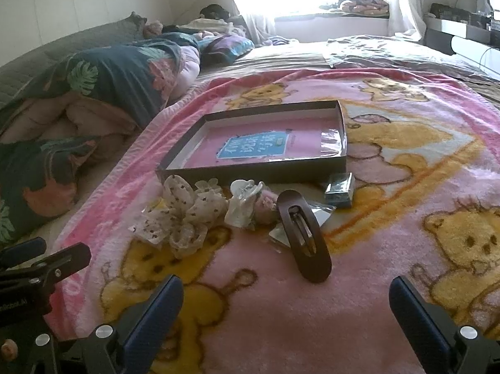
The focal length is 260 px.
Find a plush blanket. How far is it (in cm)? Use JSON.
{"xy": [459, 207], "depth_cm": 27.1}
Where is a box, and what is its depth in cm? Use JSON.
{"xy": [284, 141], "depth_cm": 44.0}
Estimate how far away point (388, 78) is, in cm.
69.5
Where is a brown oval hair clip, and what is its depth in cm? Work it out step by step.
Pixel: (298, 220)
Edges: (289, 241), (320, 229)
Size in the image = sqrt((320 - 289)**2 + (241 - 229)**2) = 33 px
Physical size ~ 3.2 cm
Depth = focal length * physical size / size in the image = 260 * 3.2 / 33 = 25.2 cm
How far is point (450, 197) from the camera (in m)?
0.29
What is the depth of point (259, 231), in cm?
28.5
